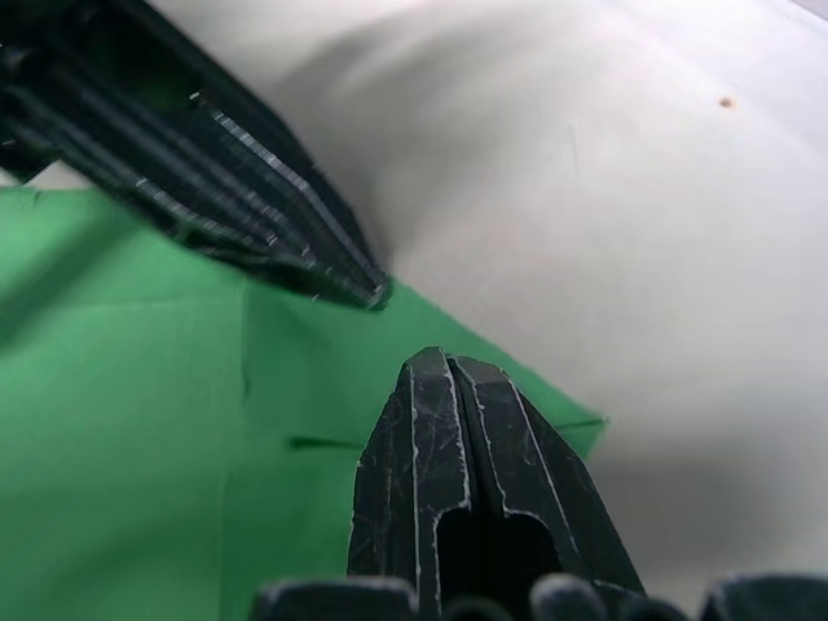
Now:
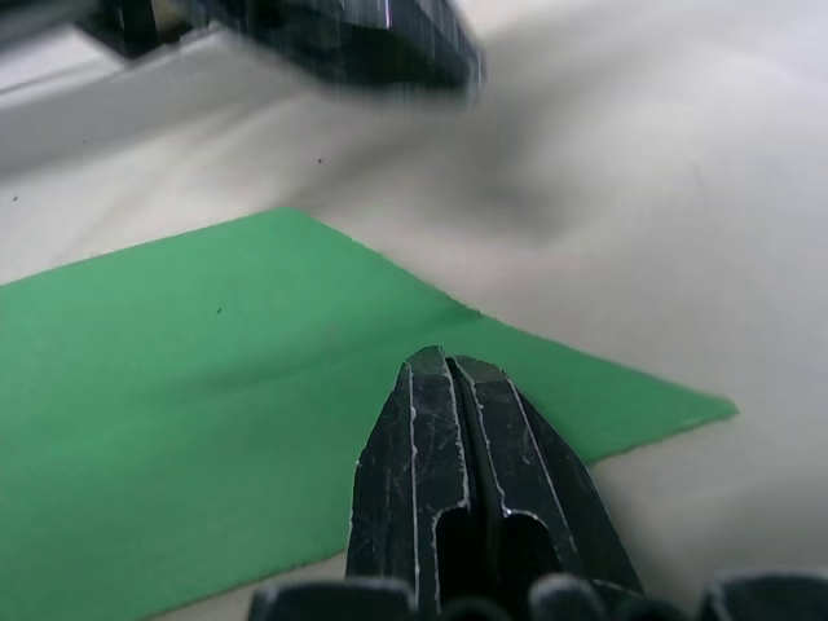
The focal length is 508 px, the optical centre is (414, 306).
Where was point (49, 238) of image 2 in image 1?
out of view
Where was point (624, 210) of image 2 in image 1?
[540, 191]
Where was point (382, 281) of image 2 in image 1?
hidden
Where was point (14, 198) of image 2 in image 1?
out of view
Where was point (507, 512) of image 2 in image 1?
on the gripper
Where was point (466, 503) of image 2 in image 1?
on the gripper
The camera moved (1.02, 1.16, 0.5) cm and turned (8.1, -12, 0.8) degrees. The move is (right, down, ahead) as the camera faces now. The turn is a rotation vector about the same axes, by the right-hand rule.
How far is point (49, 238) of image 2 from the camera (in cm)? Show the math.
Same point in image 1: out of view, so can't triangulate
Depth ~ 17.1 cm
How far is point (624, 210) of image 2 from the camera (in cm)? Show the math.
Same point in image 1: (540, 191)
Lens distortion: small
With the camera's turn undone = (540, 191) rotated by (-8.1, 12, -0.8) degrees = (655, 256)
Disparity in y = 256 - 210 = 46 px
Pixels from centre = 256 - 306 = -50 px
Depth = (focal length * move down - pixels from centre * move ahead) / disparity = (508 * 1.16 - (-50) * 0.5) / 46 = (589.28 - (-25)) / 46 = 614.28 / 46 = 13.4 cm
